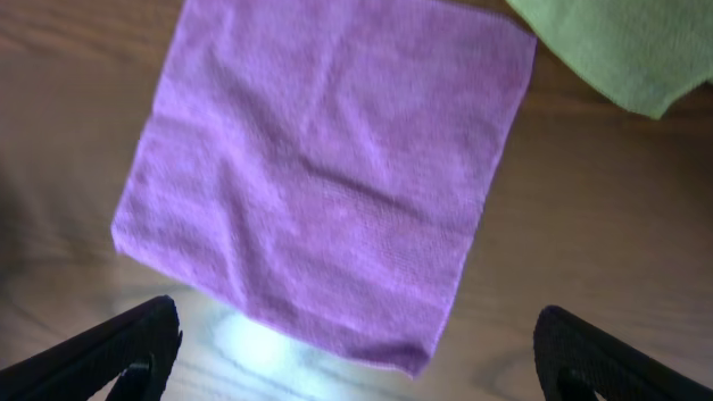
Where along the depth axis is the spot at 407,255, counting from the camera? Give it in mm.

Around 293 millimeters

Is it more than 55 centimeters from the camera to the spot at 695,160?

No

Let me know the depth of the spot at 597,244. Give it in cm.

Around 27.9 centimeters

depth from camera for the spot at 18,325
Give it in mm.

Around 336 millimeters

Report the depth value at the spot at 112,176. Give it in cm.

Around 32.6 centimeters

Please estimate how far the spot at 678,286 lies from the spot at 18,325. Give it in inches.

Around 21.9 inches

